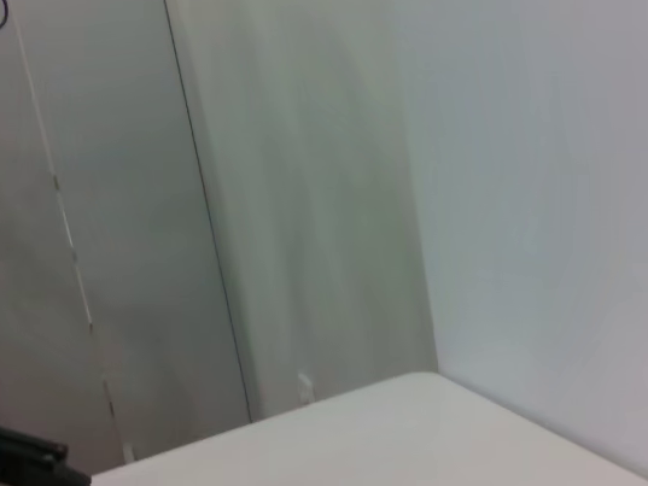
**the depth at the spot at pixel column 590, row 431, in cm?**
~60.0 cm.

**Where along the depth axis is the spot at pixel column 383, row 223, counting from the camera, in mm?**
~989 mm.

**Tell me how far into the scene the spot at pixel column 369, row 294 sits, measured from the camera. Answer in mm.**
~1075 mm.

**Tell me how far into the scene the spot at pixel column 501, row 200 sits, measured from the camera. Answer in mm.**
~635 mm.

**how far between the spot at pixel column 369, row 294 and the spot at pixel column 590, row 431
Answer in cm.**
~50.3 cm.

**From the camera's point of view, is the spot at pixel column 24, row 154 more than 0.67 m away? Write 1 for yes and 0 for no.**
1

